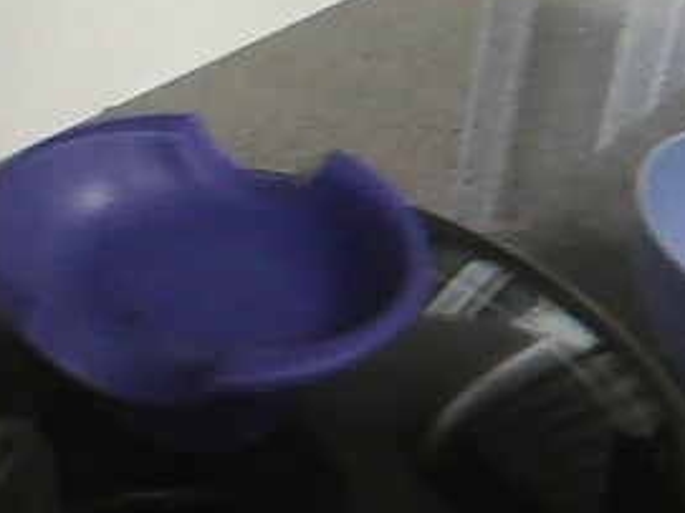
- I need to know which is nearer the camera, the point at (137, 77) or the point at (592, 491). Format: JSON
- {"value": "point at (592, 491)"}
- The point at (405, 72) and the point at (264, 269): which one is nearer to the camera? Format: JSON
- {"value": "point at (264, 269)"}
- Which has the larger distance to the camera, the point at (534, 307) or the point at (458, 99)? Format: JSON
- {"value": "point at (458, 99)"}
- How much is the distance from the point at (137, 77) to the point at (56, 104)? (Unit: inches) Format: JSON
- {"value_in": 2.0}
